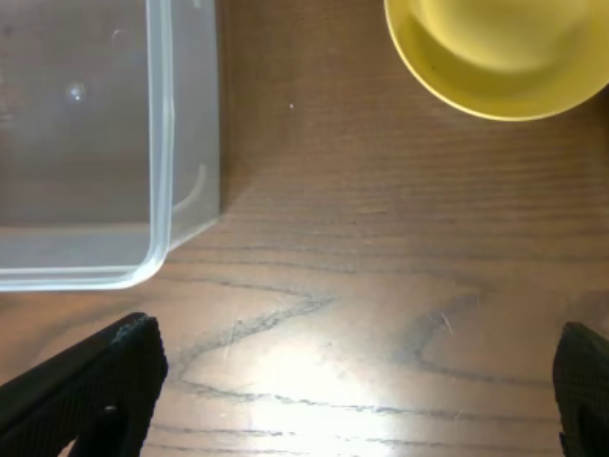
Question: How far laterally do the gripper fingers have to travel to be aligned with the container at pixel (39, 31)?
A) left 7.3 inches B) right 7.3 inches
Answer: A)

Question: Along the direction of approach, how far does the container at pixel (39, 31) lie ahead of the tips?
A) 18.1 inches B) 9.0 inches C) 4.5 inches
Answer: B)

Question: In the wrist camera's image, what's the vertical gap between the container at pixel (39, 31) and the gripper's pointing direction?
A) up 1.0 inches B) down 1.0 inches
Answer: A)

